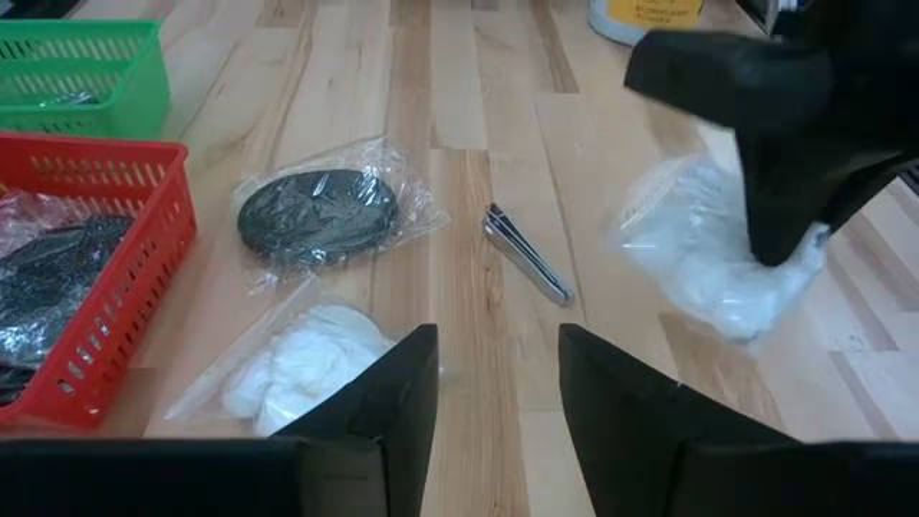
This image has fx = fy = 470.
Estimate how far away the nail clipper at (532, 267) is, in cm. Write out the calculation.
Real size ~ 7.5 cm
Opposite edges: (485, 214), (565, 304)
Size in pixels = sqrt((565 - 485)**2 + (304 - 214)**2) = 120 px
Distance from the camera = focal length * real size / size in pixels = 470 * 7.5 / 120 = 29.4 cm
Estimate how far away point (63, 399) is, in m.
0.185
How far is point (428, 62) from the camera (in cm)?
43.0
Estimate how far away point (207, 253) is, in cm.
28.0
